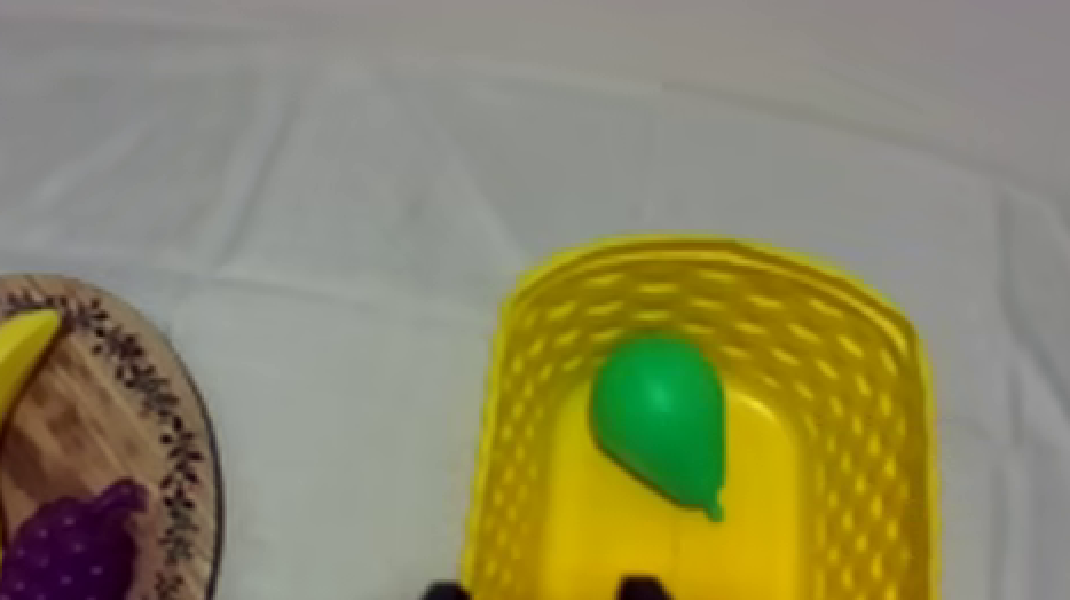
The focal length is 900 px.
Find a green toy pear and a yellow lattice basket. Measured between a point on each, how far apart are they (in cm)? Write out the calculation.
Green toy pear: pixel (658, 420), depth ≈ 38.9 cm
Yellow lattice basket: pixel (874, 500), depth ≈ 37.1 cm
Gap in the image plane ≈ 10.0 cm
Depth gap = 38.9 - 37.1 = 1.8 cm
Straight-line distance = √(gap in the image plane² + depth gap²) = √(10.0² + 1.8²) = 10.2 cm
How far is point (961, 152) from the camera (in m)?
0.503
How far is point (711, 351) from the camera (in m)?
0.424
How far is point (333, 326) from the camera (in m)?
0.448
